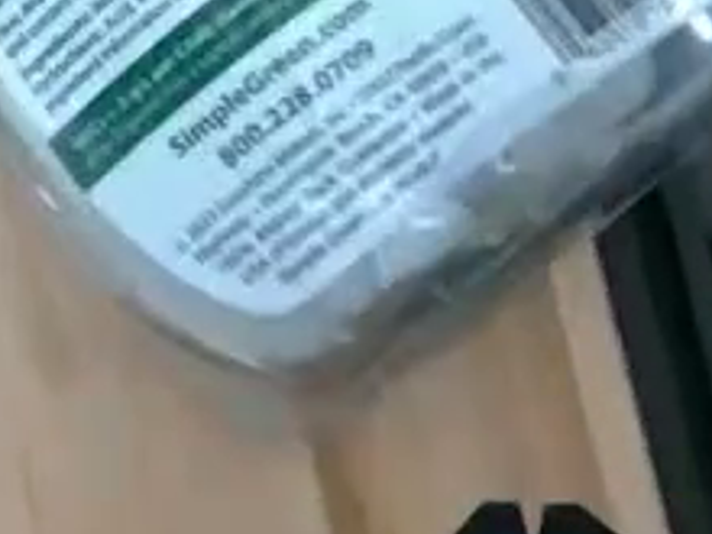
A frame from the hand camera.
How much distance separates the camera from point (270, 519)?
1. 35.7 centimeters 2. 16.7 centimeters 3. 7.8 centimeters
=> 2
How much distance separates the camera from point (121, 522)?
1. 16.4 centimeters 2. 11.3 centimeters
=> 1
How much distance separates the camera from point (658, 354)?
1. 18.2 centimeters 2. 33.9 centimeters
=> 1
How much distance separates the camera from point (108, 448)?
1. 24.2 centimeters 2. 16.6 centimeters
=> 2
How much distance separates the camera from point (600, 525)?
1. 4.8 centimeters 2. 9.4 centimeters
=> 2
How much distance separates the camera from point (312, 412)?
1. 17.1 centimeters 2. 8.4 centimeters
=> 1
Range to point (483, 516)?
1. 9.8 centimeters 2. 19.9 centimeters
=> 1
